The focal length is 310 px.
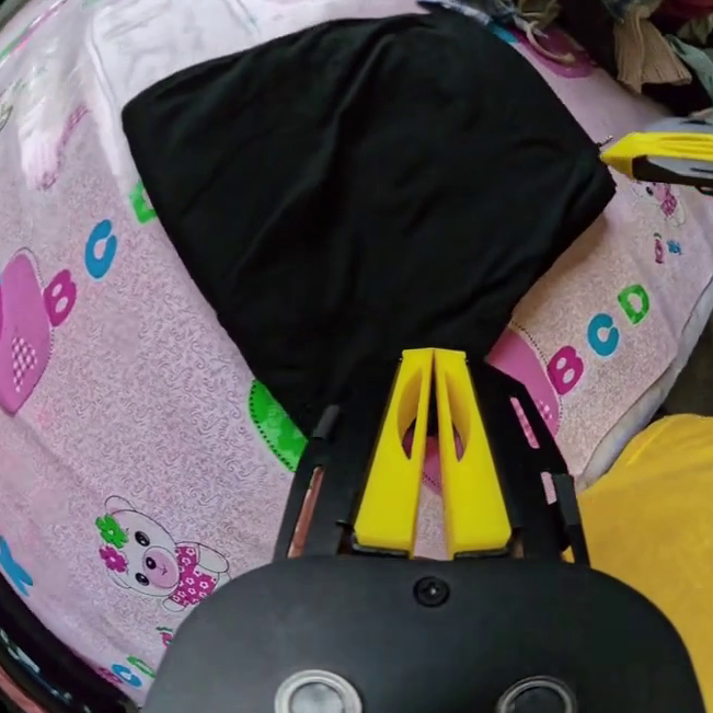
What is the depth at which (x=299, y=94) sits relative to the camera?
231mm

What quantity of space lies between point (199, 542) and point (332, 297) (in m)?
0.280

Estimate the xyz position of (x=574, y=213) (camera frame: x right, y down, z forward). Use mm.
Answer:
(216, -152, 244)

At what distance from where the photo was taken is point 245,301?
0.242 metres

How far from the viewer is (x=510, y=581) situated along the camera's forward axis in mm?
43

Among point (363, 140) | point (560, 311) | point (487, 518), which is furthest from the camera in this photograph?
point (560, 311)

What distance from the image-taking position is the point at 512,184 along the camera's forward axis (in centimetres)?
24.8

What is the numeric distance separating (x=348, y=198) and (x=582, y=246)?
281 mm

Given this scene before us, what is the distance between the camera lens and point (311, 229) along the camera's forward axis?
0.245m

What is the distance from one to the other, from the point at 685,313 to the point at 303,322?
0.581 m

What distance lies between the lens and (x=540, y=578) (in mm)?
41

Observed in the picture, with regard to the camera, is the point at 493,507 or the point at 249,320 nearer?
the point at 493,507

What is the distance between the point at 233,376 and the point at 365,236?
0.157 m

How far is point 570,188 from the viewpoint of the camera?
0.792ft

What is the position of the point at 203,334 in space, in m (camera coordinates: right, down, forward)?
(-0.128, -0.018, 0.246)

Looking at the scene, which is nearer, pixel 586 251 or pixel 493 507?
pixel 493 507

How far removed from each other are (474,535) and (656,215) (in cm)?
58.6

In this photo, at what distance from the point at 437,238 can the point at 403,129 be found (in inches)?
4.47

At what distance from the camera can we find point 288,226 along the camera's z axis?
0.794 ft

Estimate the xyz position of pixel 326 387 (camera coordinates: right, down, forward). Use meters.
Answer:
(-0.024, 0.024, 0.246)

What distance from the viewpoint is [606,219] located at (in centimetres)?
29.7

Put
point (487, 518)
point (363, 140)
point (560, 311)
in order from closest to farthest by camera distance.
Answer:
point (487, 518) → point (363, 140) → point (560, 311)
